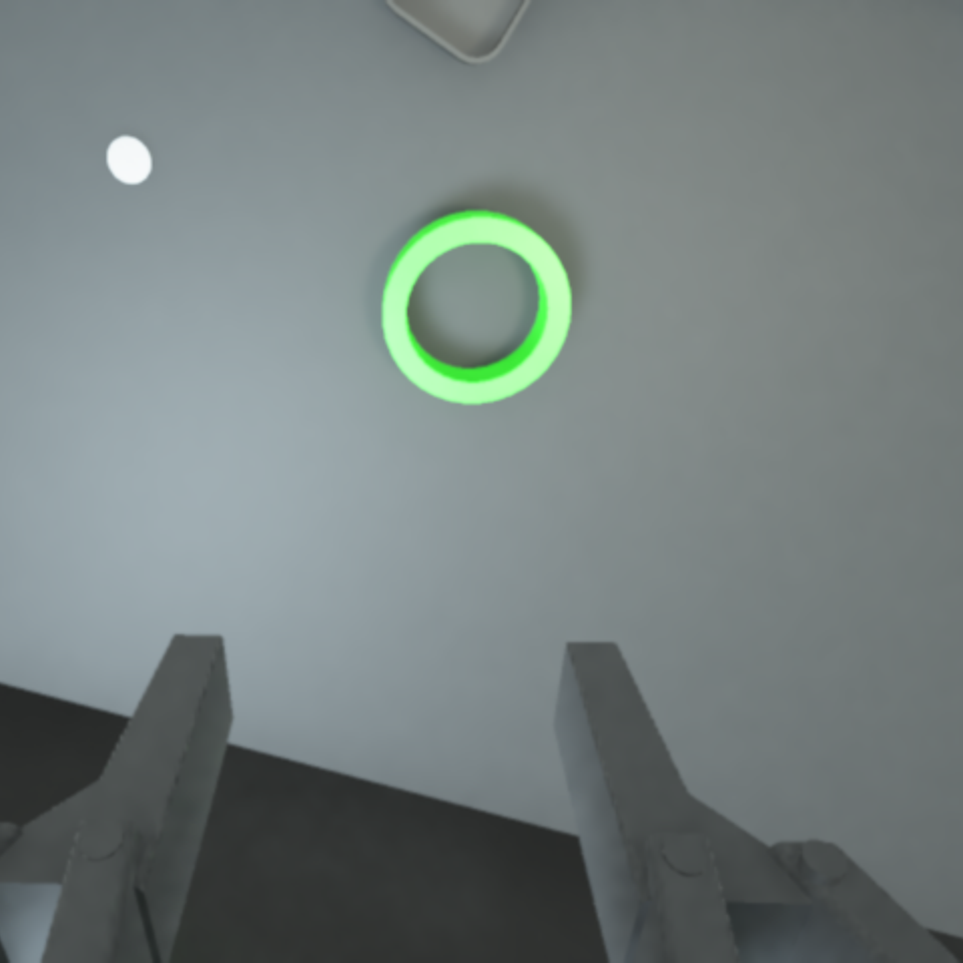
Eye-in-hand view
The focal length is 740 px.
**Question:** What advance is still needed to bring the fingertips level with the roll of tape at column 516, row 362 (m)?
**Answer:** 0.31 m.

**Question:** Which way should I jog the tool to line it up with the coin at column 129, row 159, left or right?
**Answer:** Left.

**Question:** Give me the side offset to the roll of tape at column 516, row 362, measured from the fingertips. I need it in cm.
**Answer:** Right: 7 cm.

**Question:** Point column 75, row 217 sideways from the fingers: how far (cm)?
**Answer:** Left: 17 cm.

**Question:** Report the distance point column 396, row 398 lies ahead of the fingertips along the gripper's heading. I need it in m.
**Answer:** 0.32 m.

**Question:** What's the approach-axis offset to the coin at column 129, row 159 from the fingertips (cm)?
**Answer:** 32 cm.

